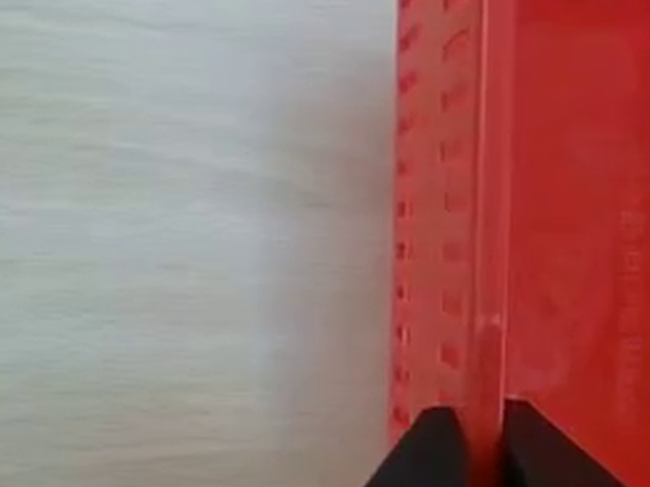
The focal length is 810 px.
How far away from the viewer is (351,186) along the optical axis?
0.186 m

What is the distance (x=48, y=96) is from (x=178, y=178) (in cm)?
3.3

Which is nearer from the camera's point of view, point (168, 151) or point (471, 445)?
point (471, 445)

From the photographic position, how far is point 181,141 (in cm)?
18.3

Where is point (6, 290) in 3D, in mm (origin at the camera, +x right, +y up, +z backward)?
(-67, -10, -173)

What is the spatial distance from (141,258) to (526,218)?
8.4 cm

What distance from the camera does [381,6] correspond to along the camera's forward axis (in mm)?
193

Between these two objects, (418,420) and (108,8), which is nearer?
(418,420)

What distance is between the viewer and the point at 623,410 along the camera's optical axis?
17.7 centimetres

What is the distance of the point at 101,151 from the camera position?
0.180 meters

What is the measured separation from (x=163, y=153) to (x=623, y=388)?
0.116m

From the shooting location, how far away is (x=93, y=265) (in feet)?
0.578

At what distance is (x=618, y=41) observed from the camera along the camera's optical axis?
0.177 m

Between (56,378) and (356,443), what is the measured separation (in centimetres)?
6.6

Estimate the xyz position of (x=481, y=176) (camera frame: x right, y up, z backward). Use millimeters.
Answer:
(19, 8, -99)

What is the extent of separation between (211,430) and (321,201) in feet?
0.186

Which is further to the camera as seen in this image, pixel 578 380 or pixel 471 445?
pixel 578 380

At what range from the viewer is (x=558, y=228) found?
174 millimetres

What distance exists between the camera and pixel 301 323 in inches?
7.08

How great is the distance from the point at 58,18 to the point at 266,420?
9.9 centimetres

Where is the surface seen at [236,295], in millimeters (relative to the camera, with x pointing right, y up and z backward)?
(-19, -12, -179)
